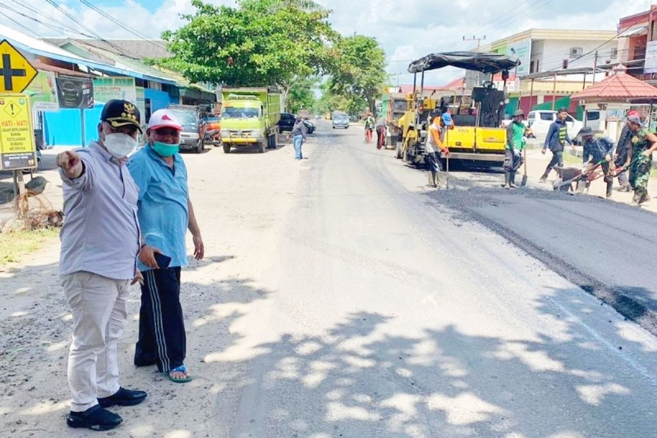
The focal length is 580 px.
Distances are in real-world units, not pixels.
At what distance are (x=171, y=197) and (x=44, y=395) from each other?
1.51m

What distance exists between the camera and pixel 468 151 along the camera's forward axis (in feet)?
54.6

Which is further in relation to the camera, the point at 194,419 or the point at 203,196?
the point at 203,196

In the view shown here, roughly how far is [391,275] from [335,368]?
2.47m

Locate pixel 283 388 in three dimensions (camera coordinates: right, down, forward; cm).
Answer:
(-30, 113, 386)

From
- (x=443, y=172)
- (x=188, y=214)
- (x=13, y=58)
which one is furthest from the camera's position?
(x=443, y=172)

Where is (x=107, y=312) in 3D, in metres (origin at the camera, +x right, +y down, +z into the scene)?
(-1.26, 0.53, 3.27)

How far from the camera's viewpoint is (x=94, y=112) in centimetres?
2666

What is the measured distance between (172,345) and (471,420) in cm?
201

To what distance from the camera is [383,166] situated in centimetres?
1941

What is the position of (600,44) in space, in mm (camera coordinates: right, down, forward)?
(24231, -15593, 51375)

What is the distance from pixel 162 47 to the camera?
233ft

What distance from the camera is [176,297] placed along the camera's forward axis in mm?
3934

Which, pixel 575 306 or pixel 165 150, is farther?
pixel 575 306

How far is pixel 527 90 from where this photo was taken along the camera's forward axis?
155 ft

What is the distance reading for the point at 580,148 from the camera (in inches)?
1019

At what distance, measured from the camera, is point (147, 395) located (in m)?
3.74

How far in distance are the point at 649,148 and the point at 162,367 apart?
11.0 meters

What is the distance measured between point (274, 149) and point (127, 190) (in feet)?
87.3

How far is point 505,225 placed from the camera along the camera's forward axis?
898cm

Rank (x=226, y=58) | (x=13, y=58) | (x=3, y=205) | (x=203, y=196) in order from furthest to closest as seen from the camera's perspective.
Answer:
(x=226, y=58) → (x=203, y=196) → (x=3, y=205) → (x=13, y=58)

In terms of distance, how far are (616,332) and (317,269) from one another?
322 cm

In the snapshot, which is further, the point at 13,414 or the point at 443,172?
the point at 443,172
